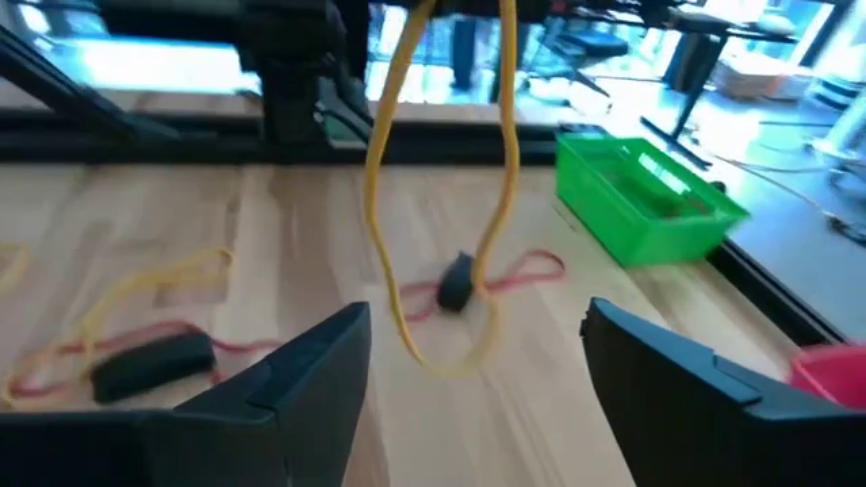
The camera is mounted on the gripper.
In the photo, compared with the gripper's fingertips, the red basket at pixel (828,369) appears lower.
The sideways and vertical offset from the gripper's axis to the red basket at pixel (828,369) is 20.7 cm right and 9.6 cm down.
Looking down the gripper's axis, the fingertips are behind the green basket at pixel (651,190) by 34.9 cm.
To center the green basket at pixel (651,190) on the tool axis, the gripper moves 20.6 cm right and 5.1 cm down.
